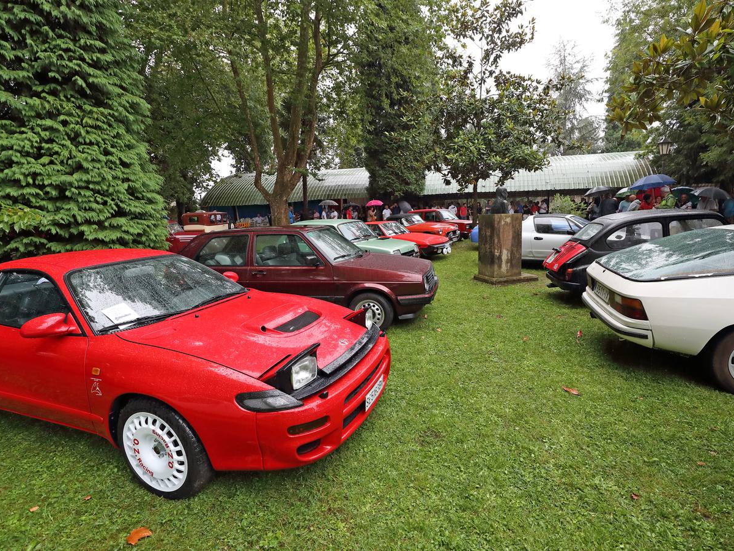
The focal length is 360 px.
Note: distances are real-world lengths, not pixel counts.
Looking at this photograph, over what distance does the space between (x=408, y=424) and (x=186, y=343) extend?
184 cm

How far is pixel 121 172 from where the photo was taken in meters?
6.32

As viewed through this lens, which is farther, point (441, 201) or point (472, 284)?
point (441, 201)

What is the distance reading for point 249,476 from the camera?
2518mm

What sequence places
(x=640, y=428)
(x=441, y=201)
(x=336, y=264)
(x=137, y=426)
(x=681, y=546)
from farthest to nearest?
(x=441, y=201)
(x=336, y=264)
(x=640, y=428)
(x=137, y=426)
(x=681, y=546)

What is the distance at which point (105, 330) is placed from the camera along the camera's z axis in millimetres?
2523

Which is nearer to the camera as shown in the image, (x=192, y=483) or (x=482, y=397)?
(x=192, y=483)

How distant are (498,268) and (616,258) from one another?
11.8ft

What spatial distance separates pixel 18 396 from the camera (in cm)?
282

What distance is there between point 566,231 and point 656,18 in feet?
40.3

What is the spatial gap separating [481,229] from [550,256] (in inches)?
72.2

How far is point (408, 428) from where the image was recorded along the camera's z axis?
2961mm

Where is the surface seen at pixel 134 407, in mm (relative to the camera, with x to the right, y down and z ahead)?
(-1463, 831, 2329)

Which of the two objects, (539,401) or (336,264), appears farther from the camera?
(336,264)

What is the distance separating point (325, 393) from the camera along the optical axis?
2.23 meters

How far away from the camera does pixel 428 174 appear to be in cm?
2460

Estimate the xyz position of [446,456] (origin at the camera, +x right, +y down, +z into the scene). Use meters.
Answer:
(0.59, 1.32, 2.62)

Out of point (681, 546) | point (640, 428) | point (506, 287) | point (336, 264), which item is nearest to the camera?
point (681, 546)

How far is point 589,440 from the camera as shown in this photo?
2.71 m

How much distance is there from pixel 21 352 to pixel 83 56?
541cm

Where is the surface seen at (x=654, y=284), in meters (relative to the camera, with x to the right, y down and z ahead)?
(2.72, 0.09, 3.29)

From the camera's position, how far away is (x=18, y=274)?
3029 mm

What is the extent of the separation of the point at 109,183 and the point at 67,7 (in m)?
2.60
